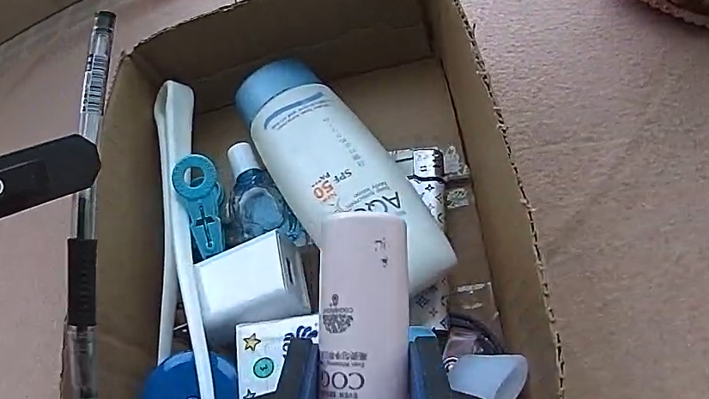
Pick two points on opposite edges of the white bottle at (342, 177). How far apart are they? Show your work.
True span ≈ 4.5 cm
Edge pixels: (294, 212), (383, 149)
Apparent span = √((383 − 294)² + (212 − 149)²) = 109 px
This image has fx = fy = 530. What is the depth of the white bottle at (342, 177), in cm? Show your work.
Depth = focal length × true span ÷ apparent span = 530 × 4.5 ÷ 109 = 21.9 cm
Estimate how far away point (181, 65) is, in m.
0.266
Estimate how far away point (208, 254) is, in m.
0.227
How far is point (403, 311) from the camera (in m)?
0.114
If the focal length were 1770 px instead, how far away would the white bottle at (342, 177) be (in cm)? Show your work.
Depth = focal length × true span ÷ apparent span = 1770 × 4.5 ÷ 109 = 73.1 cm
